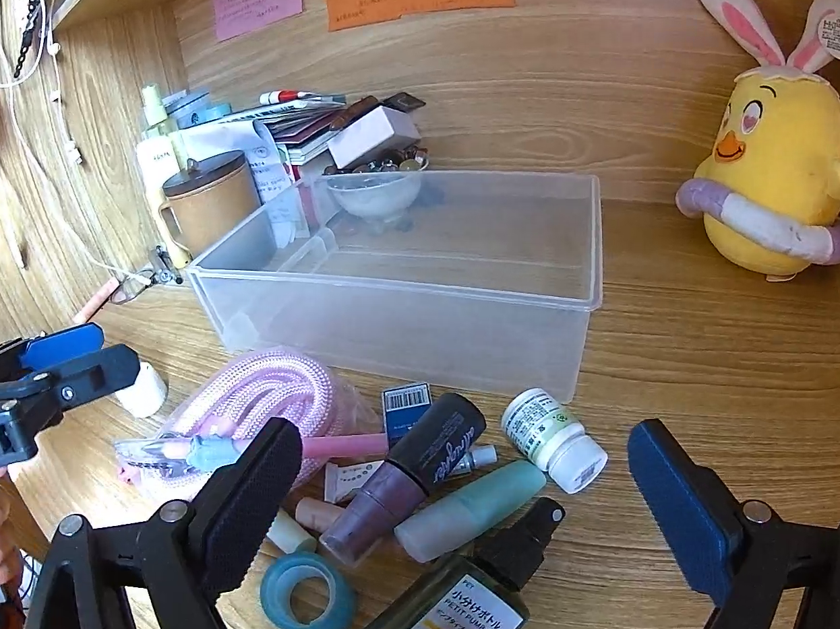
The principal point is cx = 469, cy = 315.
Operator: Assuming the axes x forward, y left, z up, what is the location of the yellow chick plush in millimeters relative to the camera?
Robot: (219, -218, 93)
